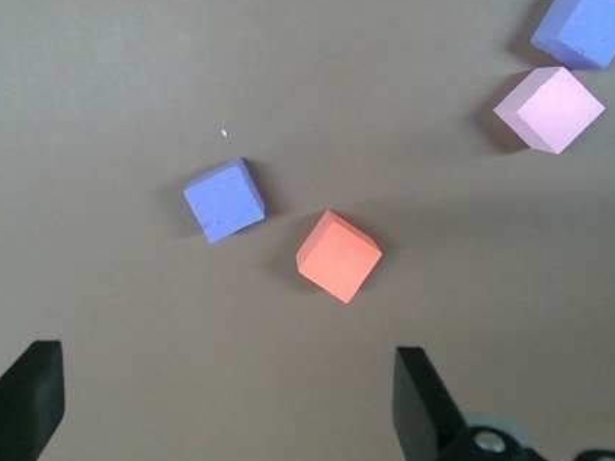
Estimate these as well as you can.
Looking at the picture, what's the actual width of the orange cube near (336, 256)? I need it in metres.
About 0.071 m across.
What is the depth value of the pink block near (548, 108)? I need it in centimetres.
Its depth is about 53.8 cm.
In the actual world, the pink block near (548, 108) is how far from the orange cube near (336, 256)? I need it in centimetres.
About 25.0 cm, straight-line.
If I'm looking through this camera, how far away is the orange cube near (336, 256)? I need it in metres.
0.563 m, roughly.
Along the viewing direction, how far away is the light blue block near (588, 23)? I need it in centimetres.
It's about 53.0 cm away.
